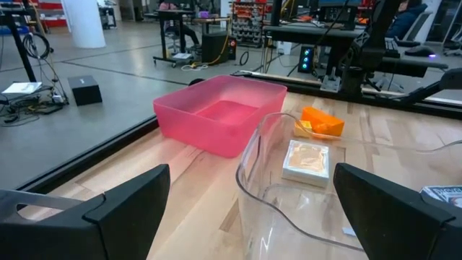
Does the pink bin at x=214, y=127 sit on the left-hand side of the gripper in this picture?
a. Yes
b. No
a.
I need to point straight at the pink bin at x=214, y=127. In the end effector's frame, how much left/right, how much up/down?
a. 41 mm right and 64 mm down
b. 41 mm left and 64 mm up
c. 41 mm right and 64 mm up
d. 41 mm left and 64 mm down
d.
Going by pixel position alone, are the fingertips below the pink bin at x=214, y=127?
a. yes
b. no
a.
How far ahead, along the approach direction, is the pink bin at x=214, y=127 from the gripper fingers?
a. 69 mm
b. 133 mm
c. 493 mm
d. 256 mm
d.
